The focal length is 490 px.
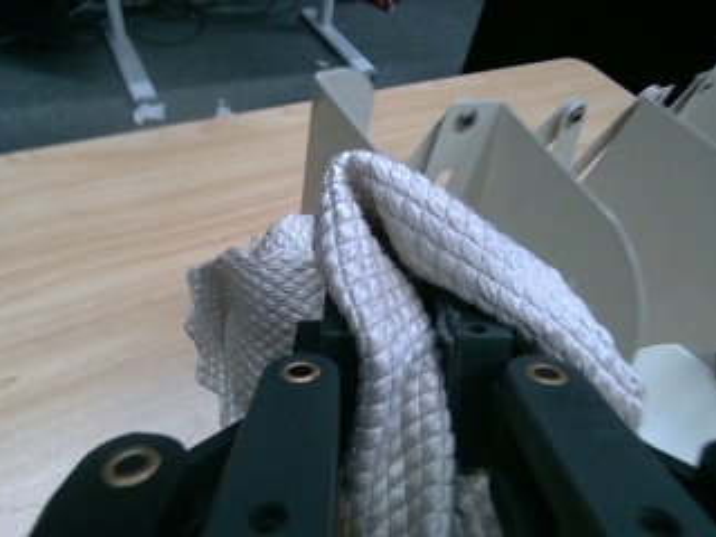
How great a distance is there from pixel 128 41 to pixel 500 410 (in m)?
1.750

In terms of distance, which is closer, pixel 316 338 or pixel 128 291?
pixel 316 338

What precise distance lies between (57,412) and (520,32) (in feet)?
4.302

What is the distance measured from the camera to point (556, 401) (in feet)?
0.218

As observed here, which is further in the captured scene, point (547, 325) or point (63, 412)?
point (63, 412)

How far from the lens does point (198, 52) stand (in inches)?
62.32

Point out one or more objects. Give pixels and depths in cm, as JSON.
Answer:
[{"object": "white quilted cloth", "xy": [399, 303], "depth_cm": 8.8}]

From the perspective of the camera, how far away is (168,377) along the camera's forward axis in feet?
0.825

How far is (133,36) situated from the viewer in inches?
62.05

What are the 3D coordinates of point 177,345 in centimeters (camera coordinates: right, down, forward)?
(-9.9, 4.2, 26.3)

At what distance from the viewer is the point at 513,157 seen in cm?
19.0

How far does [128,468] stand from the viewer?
2.29 inches

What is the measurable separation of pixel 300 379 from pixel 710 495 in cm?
5.3

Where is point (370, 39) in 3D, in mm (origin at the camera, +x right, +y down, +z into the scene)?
(46, -879, 1860)

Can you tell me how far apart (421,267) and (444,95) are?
433 millimetres

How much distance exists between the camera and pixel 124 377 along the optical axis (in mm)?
247

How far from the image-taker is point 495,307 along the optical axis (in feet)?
0.277

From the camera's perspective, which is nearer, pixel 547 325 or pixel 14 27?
pixel 547 325
